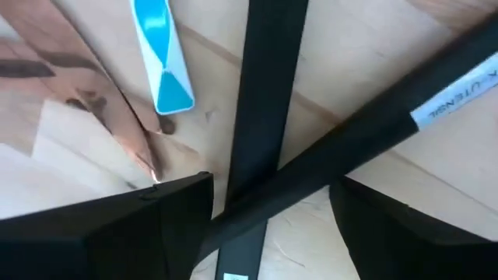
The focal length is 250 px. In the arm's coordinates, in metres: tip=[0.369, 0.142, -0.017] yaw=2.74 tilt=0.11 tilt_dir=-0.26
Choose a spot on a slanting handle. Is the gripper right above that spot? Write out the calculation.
Slanting handle: pixel (233, 222)
Where the gripper would land: (275, 184)
Error right in the image ≈ -0.016 m
Error up in the image ≈ -0.010 m
Image right, in the arm's axes = (cos(yaw), sin(yaw)) = (cos(2.74), sin(2.74)) = (-0.920, 0.391)
Image up, in the arm's axes = (-sin(yaw), cos(yaw)) = (-0.391, -0.920)
Move = error right × image right + error up × image up = -0.016 × (-0.920, 0.391) + (-0.010) × (-0.391, -0.920) = (0.019, 0.003) m
Target = tip + move = (0.369, 0.142) + (0.019, 0.003) = (0.388, 0.145) m
Distance to move = √(0.019² + 0.003²) = 0.019 m
Lined up (within 0.02 m)? 0.019 < 0.02, so yes
